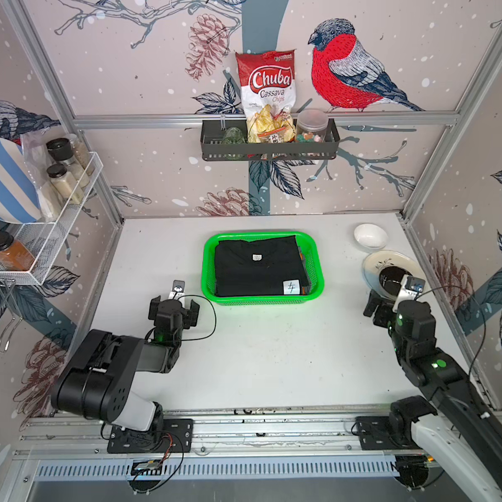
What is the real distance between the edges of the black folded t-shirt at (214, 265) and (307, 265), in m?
0.310
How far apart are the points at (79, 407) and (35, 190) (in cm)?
48.2
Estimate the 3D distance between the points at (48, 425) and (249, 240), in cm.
75.4
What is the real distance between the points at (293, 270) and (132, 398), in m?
0.612
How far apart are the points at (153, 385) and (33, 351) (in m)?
0.327
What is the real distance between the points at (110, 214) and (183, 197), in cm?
30.3
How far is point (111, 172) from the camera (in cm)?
110.9
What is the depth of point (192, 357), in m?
0.876
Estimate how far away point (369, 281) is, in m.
1.026
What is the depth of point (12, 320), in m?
0.662
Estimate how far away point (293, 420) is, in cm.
77.7
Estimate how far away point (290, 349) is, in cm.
89.5
